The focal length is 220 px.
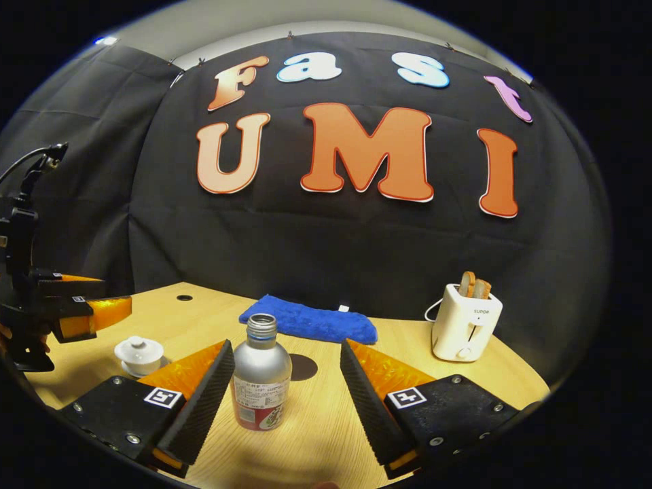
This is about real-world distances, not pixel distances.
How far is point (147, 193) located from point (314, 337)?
930 millimetres

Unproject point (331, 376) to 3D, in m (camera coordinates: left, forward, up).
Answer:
(-0.022, 0.343, -0.281)

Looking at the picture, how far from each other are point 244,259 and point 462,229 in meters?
0.674

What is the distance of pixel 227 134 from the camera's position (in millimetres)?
619

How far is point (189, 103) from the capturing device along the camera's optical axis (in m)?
0.630

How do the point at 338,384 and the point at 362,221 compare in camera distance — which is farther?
the point at 362,221

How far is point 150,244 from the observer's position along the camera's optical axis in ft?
2.208

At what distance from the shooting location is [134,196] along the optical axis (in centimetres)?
68.7

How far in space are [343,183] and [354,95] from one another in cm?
35.7

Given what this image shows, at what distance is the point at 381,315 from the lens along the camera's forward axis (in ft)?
2.030

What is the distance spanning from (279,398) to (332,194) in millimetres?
539

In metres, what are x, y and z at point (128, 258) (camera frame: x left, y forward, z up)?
(0.820, 0.637, -0.062)

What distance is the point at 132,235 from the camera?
63.6cm

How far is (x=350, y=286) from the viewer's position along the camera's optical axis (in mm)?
621

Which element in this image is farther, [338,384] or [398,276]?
[398,276]

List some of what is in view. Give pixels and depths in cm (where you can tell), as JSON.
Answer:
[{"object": "silver water bottle", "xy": [261, 377]}, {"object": "white toaster", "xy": [466, 326]}, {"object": "teacup", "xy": [140, 353], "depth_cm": 20.7}]

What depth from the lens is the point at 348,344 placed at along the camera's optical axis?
0.138 m
